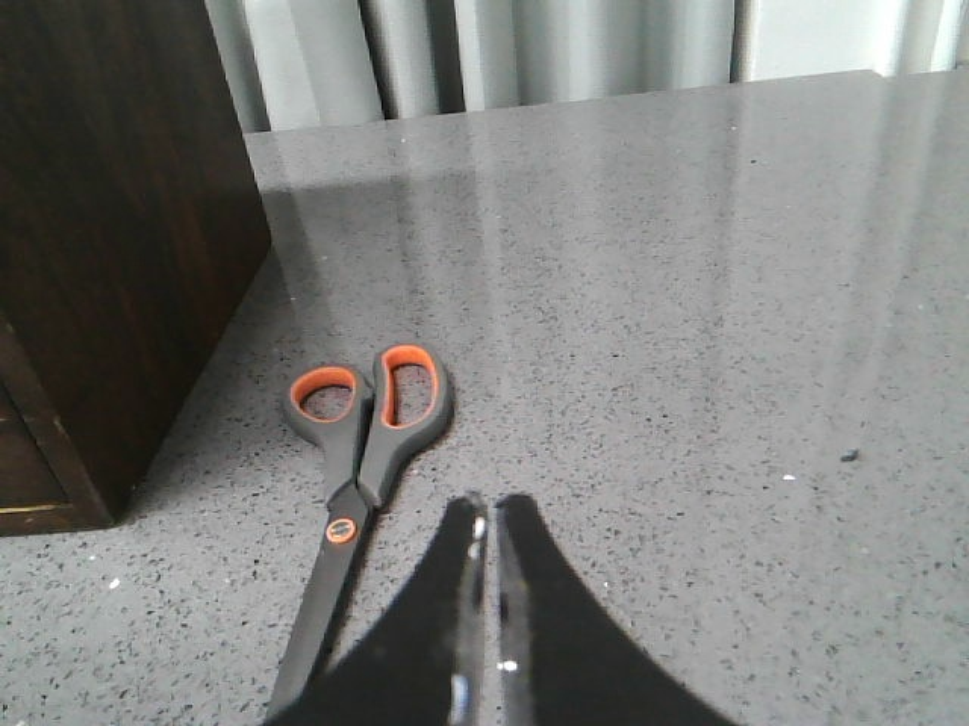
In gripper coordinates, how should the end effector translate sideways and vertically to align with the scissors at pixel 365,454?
49 millimeters left, then 77 millimeters down

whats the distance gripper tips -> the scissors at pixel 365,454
195 millimeters

